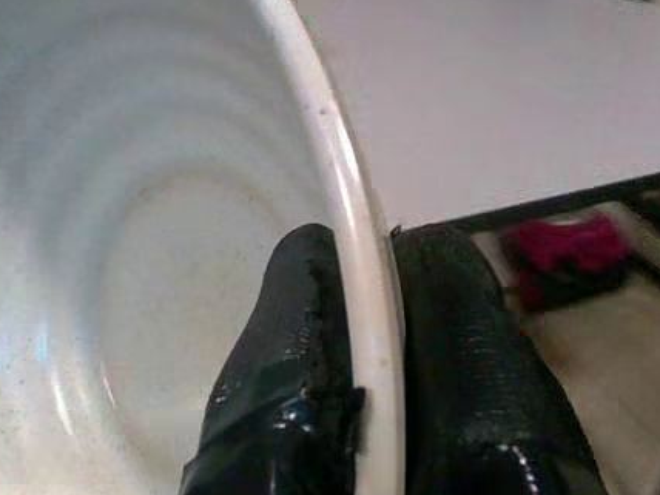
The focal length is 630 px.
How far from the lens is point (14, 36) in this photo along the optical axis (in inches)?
4.92

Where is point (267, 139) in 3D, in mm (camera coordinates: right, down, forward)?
(-11, -19, 107)

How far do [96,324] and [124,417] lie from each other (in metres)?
0.022

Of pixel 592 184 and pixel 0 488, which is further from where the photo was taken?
pixel 592 184

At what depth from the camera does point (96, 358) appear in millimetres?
144

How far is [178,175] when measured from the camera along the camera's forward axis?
0.417 ft

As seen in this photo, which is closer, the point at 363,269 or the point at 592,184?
the point at 363,269

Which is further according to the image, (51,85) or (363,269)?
(51,85)

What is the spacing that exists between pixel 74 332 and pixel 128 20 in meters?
0.073

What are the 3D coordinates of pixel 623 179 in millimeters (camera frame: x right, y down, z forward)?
(214, -50, 455)

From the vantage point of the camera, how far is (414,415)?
0.062 meters

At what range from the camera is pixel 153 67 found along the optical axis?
0.118m

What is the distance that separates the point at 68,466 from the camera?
0.464ft

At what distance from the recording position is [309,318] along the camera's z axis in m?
0.066

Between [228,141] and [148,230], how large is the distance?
0.032 metres

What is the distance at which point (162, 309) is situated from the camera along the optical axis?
13.3 cm

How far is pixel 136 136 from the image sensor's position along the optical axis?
0.129 m

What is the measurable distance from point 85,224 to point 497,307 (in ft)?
0.343

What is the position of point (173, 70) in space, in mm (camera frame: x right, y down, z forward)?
(-30, -33, 115)

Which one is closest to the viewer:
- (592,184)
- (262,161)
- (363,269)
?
(363,269)

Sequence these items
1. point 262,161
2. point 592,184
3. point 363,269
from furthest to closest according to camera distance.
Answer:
1. point 592,184
2. point 262,161
3. point 363,269

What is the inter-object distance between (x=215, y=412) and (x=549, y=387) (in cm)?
3.3
